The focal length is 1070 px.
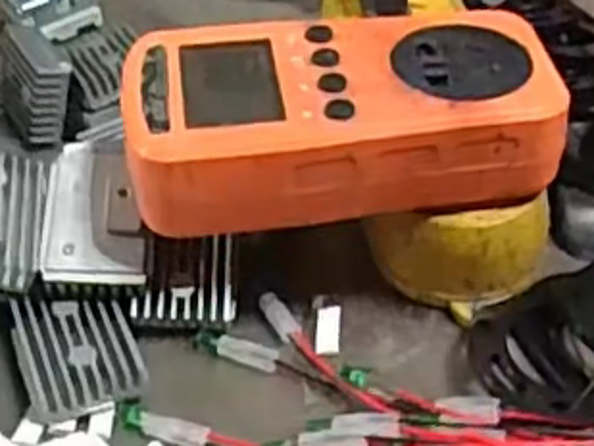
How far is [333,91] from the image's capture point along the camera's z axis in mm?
312

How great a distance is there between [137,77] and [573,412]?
15.9 cm

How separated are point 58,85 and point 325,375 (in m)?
0.164

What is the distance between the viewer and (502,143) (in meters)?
0.306

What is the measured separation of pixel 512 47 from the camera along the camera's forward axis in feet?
1.074

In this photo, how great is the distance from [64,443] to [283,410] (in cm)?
6.3

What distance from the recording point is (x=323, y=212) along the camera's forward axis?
1.017ft

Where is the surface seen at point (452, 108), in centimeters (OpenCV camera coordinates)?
(4.4, -3.3, 30.5)

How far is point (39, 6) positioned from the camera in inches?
18.65

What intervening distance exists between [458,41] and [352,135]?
0.057 m

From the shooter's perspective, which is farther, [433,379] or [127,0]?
[127,0]

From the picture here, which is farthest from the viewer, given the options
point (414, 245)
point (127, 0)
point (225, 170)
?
point (127, 0)

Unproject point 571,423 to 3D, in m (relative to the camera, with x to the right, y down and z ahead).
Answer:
(0.076, 0.055, 0.293)

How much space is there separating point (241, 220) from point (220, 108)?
0.033 meters

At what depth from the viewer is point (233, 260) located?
346 mm

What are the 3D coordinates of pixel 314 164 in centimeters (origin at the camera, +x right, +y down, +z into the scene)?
(0.5, -1.6, 30.1)

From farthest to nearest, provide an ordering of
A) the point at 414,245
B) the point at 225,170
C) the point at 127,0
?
the point at 127,0, the point at 414,245, the point at 225,170

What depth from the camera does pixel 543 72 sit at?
32.0 centimetres

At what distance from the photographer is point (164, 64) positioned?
32.4 cm

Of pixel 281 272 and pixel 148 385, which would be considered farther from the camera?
pixel 281 272

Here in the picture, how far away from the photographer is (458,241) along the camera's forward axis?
32.2cm

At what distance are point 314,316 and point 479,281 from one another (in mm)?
53
